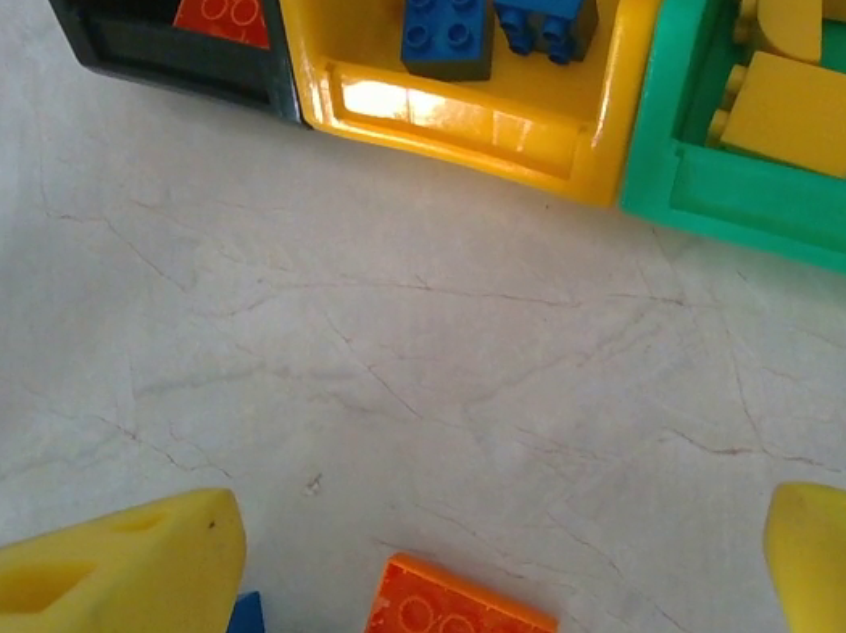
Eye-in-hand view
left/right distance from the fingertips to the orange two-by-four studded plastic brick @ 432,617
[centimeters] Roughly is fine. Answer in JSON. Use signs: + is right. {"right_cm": -2}
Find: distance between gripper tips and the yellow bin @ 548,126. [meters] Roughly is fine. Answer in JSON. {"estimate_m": 0.14}
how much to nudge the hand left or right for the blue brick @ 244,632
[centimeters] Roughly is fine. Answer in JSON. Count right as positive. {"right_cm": -10}
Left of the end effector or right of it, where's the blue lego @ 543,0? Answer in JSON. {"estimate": "right"}
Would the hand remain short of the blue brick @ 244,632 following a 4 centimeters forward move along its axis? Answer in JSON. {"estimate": true}
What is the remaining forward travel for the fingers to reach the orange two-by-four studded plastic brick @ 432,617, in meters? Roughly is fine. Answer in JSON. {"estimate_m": 0.08}
